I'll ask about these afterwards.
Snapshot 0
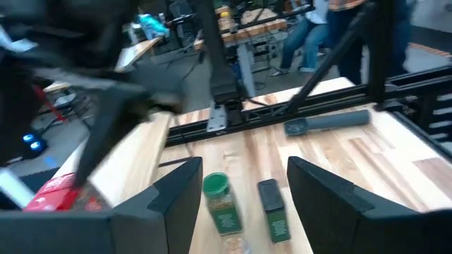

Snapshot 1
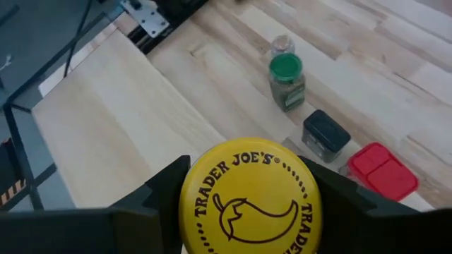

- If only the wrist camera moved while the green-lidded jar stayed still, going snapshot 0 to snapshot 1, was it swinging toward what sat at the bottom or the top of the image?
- the bottom
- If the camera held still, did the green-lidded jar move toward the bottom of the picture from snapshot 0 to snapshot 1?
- no
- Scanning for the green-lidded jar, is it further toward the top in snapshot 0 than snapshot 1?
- no
